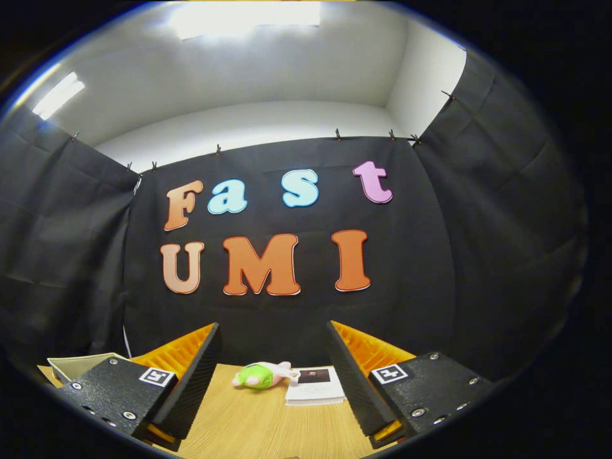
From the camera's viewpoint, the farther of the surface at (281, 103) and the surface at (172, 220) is the surface at (281, 103).
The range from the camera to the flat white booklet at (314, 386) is 44.1 cm.
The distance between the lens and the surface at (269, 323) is 80.2 cm.
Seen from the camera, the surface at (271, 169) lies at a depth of 111.0 cm.
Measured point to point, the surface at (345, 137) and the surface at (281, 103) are 160.9 cm apart.
